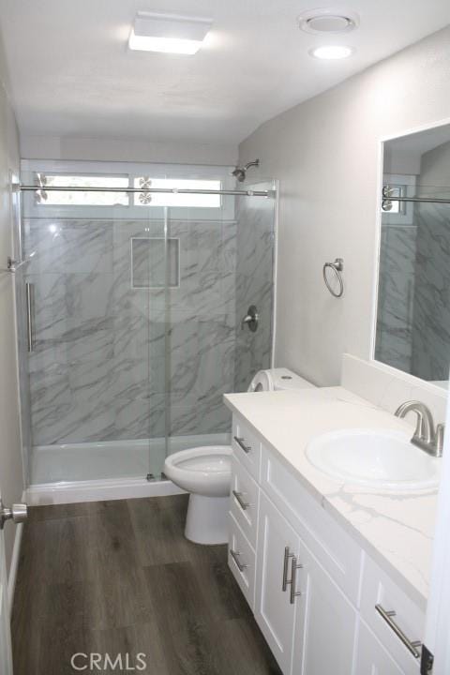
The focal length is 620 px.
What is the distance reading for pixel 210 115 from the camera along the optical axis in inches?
136

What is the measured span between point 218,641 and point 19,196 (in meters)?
2.55

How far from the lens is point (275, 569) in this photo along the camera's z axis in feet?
6.84

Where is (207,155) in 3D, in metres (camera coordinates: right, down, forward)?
(-0.12, -1.30, 4.41)

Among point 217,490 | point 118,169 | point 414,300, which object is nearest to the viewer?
point 414,300

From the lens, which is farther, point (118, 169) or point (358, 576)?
point (118, 169)

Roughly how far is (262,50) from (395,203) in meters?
0.75

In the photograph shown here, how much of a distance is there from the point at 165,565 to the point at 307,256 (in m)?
1.66

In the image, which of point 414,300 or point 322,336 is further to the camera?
point 322,336

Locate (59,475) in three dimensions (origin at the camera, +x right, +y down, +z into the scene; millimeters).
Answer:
(-987, 824, 3682)

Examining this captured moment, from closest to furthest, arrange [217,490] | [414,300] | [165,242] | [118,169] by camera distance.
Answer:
1. [414,300]
2. [217,490]
3. [165,242]
4. [118,169]

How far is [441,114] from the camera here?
202cm

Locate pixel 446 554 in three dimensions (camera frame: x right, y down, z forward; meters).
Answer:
(0.27, 0.27, 0.76)

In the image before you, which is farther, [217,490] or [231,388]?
[231,388]

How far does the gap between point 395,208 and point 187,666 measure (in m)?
1.83

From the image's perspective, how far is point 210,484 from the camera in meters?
2.93

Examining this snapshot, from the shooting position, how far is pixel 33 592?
8.63 feet

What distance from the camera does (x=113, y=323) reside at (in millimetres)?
4059

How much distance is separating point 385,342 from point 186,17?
1375 millimetres

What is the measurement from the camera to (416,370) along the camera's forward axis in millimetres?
2242

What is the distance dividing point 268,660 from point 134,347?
7.51 ft

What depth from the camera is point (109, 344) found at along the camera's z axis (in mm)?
4109

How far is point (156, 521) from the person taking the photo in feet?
10.8
